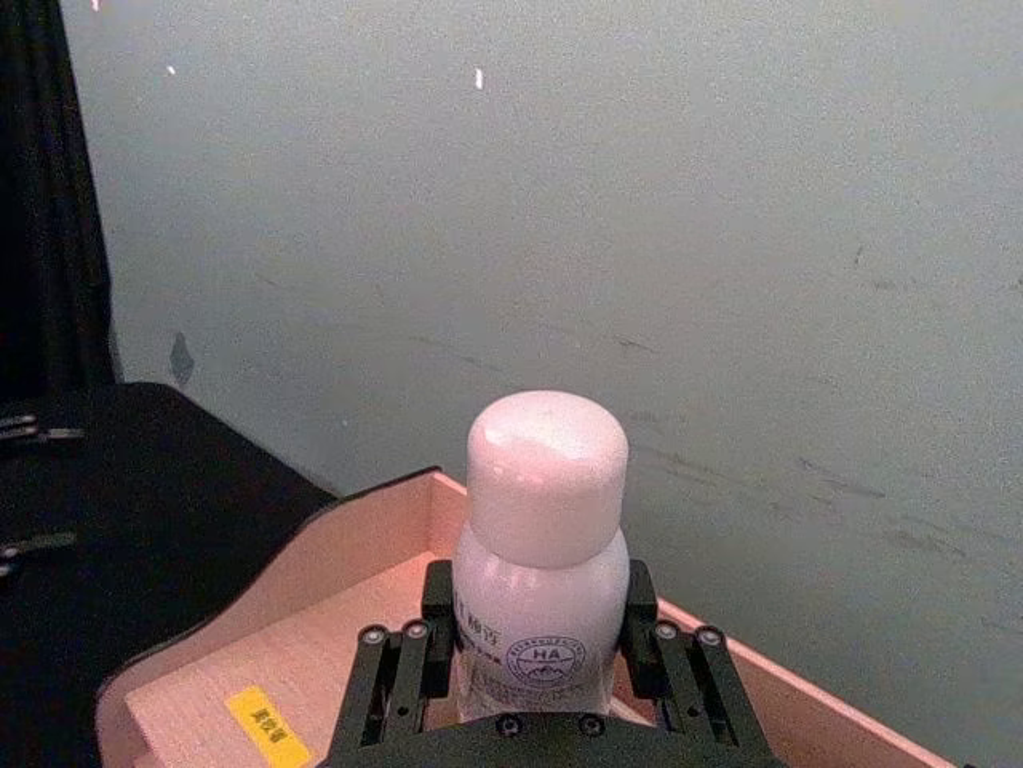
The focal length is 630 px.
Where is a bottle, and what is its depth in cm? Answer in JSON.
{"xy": [541, 556], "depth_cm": 12.4}
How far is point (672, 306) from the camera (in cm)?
34.0
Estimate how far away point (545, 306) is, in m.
0.397
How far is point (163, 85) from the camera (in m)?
0.661
